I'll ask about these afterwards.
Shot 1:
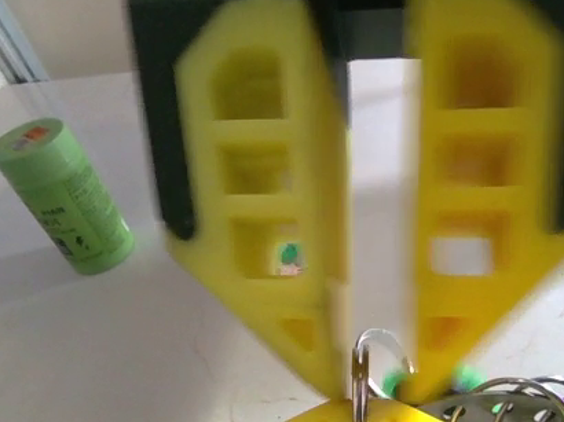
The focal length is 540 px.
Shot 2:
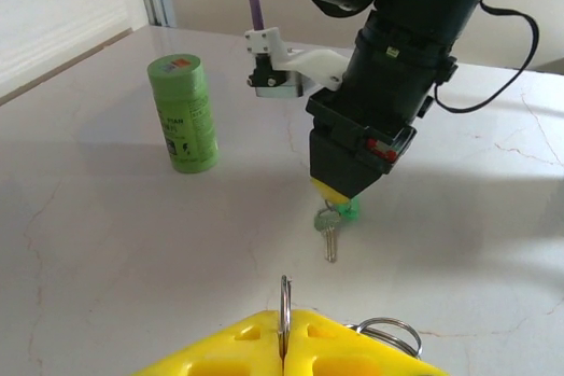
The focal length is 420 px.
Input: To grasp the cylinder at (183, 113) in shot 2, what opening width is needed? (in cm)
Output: About 4.9 cm.
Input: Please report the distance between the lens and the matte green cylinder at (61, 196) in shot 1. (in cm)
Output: About 35.6 cm.
